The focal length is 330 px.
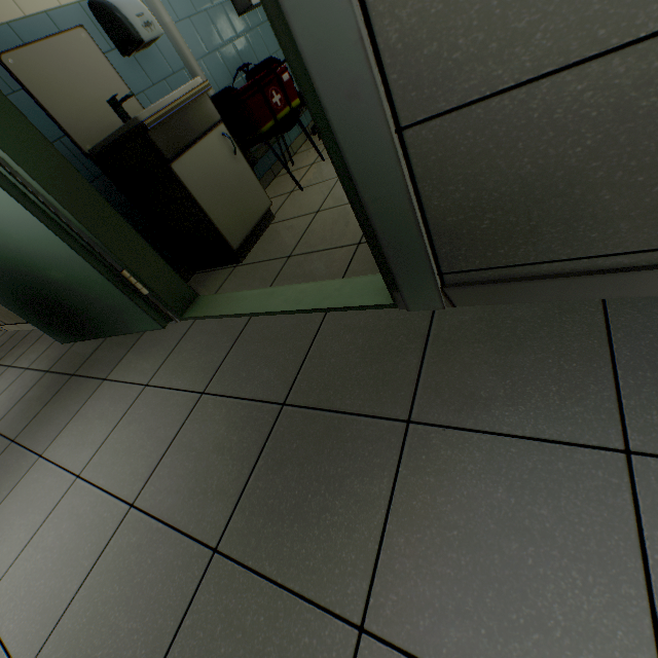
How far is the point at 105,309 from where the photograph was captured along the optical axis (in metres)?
2.14

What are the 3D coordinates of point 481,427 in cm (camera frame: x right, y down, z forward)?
(42, 27, 90)

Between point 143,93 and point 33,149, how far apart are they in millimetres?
1166

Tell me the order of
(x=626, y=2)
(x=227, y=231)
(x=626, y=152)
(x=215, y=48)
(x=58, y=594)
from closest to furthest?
(x=626, y=2) → (x=626, y=152) → (x=58, y=594) → (x=227, y=231) → (x=215, y=48)

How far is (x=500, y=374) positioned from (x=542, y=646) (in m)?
0.59

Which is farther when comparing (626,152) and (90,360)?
(90,360)

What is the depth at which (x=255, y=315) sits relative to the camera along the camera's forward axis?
1790 millimetres

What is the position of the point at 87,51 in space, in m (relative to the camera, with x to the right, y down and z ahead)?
(-1.50, -1.72, 2.04)

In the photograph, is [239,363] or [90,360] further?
[90,360]

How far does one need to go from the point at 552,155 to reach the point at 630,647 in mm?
968

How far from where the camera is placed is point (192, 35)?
2.68 metres

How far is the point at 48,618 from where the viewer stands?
43.6 inches

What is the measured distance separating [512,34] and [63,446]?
8.06 feet

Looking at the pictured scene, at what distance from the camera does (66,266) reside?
73.6 inches

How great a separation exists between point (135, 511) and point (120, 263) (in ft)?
4.29

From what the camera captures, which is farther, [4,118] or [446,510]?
[4,118]

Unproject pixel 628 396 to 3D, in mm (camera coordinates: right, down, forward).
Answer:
(725, 163, 795)

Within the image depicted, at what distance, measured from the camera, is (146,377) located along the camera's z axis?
1.88 m

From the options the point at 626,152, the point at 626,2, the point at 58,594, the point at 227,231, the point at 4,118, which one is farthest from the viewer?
the point at 227,231

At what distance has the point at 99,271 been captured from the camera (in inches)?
71.8

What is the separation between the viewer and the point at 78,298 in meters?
2.12

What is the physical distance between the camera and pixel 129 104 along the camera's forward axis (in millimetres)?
2242

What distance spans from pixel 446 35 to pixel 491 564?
111cm
